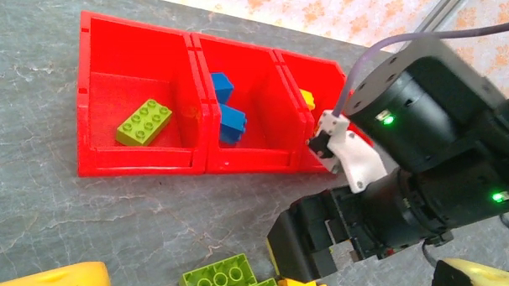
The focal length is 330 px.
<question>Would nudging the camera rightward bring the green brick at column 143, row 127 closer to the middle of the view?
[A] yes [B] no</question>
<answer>B</answer>
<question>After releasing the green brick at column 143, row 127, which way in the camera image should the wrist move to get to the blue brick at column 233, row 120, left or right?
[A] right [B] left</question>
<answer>A</answer>
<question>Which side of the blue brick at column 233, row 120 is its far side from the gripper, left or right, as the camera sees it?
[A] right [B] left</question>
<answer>B</answer>
